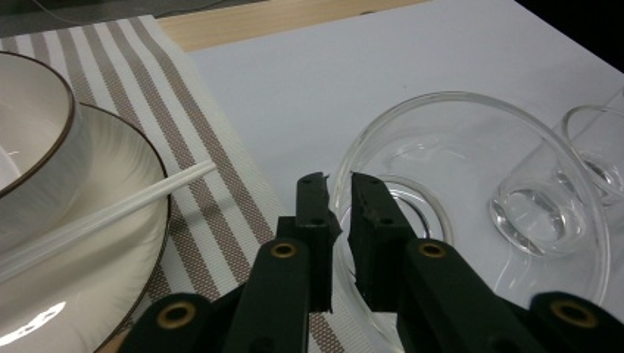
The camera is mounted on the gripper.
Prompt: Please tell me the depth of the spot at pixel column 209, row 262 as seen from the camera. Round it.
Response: 19 cm.

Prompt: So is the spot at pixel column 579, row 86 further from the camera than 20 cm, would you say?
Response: Yes.

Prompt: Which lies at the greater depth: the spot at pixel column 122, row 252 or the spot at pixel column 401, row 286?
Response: The spot at pixel column 122, row 252.

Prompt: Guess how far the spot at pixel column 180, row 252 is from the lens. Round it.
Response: 19 cm.

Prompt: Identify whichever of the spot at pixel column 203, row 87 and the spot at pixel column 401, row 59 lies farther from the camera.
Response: The spot at pixel column 401, row 59.

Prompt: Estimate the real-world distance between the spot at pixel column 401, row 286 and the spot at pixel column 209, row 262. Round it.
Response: 14 cm.

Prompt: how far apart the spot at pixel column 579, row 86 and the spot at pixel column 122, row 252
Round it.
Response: 47 cm.

